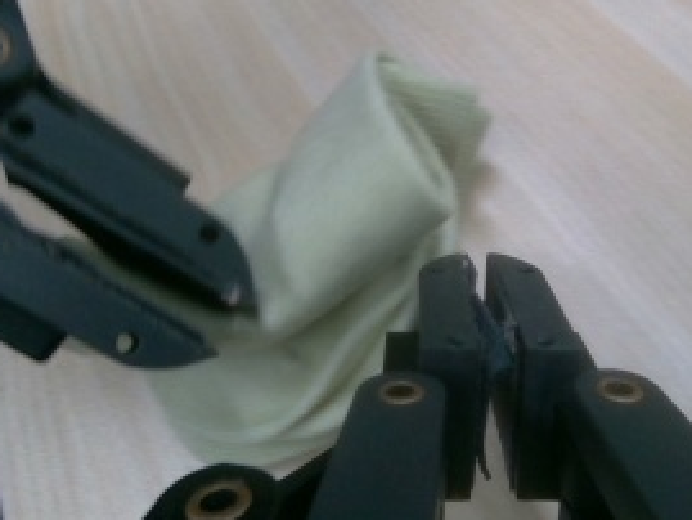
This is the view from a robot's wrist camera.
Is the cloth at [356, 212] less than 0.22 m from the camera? yes
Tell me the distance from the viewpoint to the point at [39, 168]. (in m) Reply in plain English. The depth at the point at [39, 168] is 0.08 m.
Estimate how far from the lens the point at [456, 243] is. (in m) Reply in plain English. The point at [456, 243] lies at roughly 0.13 m from the camera.
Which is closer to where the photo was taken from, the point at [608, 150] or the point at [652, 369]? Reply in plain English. Depth-wise, of the point at [608, 150] and the point at [652, 369], the nearer is the point at [652, 369].
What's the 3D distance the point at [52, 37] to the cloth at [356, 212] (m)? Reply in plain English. The direct distance between the point at [52, 37] and the cloth at [356, 212] works out to 0.17 m.
